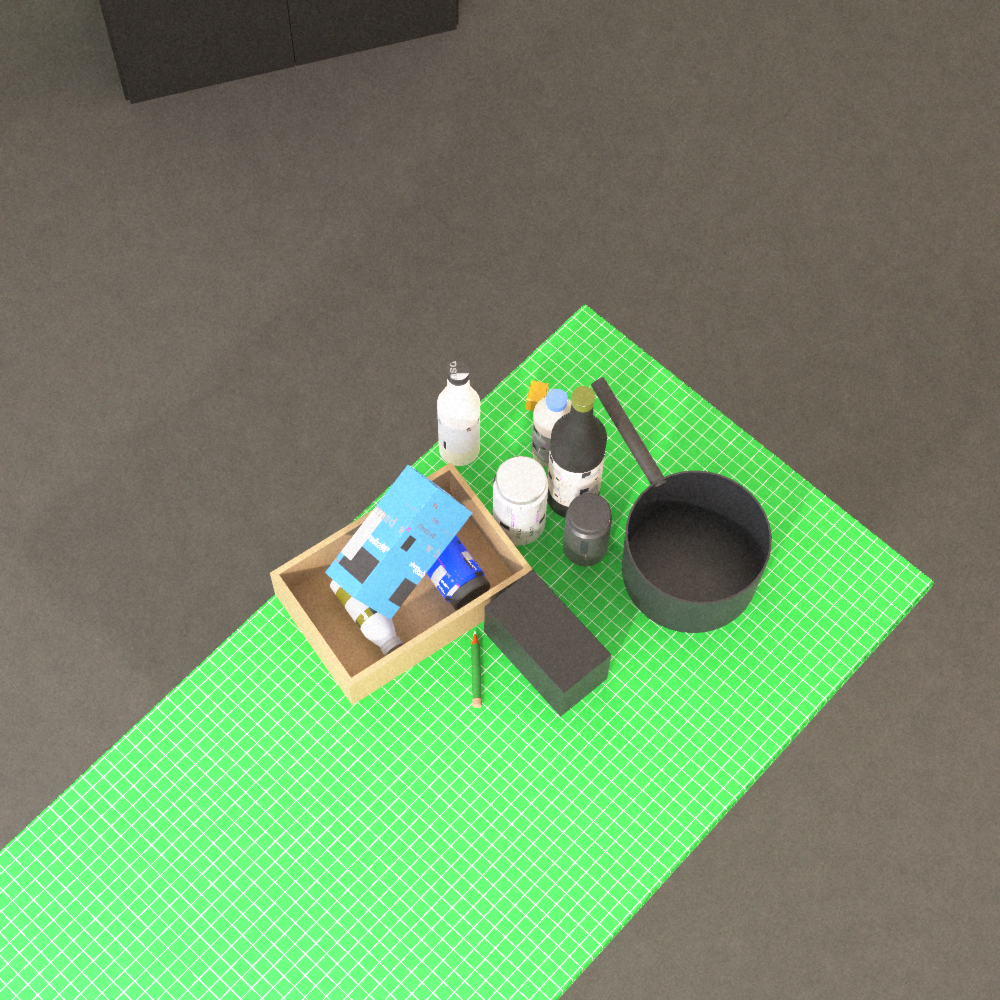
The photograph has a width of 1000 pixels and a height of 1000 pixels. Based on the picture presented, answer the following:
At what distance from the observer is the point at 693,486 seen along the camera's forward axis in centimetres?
268.8

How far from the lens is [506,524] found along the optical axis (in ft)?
8.747

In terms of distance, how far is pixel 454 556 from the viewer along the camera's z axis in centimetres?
264.2

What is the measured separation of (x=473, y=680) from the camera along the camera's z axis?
262.6 centimetres

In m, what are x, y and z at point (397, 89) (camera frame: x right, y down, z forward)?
(-0.225, -0.900, 4.194)

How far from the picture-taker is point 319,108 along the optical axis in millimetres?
4169

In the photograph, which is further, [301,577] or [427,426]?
[427,426]

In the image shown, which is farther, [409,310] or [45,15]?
[45,15]

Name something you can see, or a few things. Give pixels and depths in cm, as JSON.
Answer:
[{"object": "bottle", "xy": [576, 453], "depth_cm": 256.7}, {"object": "pot", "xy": [689, 540], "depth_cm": 272.7}]

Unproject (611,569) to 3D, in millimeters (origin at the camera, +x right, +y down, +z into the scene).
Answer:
(158, 98, 2711)

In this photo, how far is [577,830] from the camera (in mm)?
2549

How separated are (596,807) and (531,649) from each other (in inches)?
9.04

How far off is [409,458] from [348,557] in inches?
49.88

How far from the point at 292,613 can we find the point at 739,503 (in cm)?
64.1

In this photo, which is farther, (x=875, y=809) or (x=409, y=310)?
(x=409, y=310)

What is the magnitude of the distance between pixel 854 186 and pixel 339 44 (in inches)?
45.74

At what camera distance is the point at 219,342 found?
3917 millimetres

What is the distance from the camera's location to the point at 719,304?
156.32 inches
